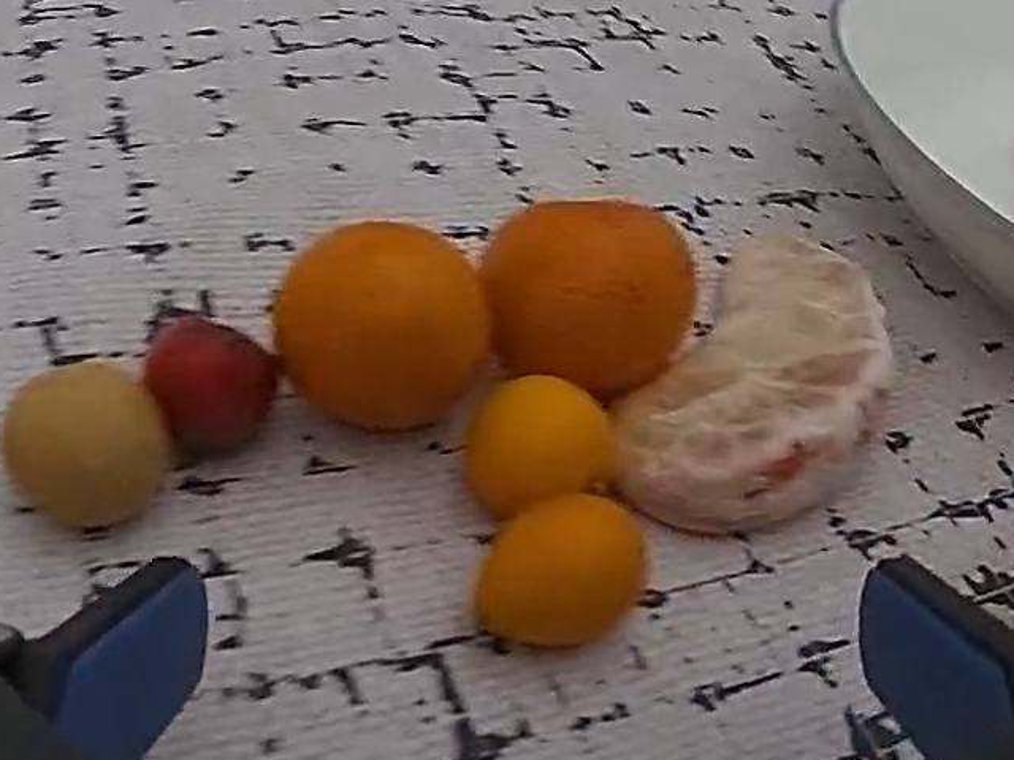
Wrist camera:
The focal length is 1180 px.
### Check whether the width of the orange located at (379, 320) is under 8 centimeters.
Yes.

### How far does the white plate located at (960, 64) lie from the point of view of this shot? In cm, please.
34 centimeters.

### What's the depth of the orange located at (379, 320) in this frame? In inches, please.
8 inches.

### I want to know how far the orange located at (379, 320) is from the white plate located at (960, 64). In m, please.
0.23 meters.

